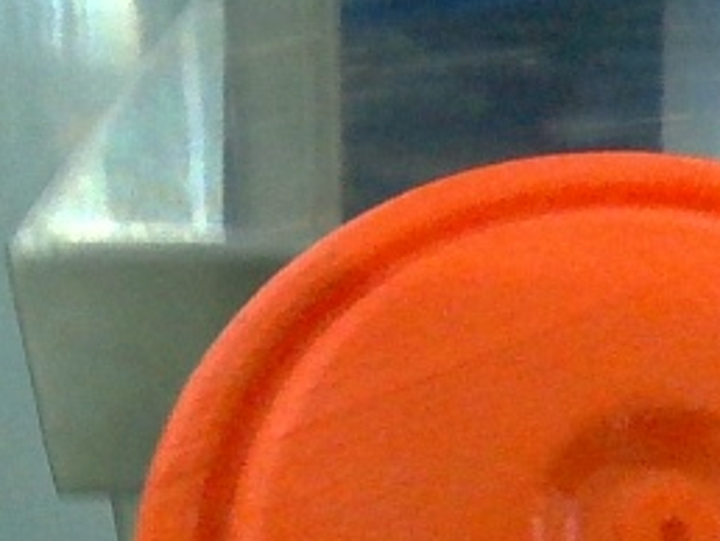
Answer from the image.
the surface at (408, 235) z-depth (m) ... 0.07
straight-line distance the surface at (699, 478) to the surface at (604, 299) (m) ... 0.01
range the surface at (263, 405) to the surface at (383, 263) (m) ... 0.01
depth of the surface at (383, 263) (m) ... 0.07
the surface at (394, 252) distance to camera (m) ... 0.07
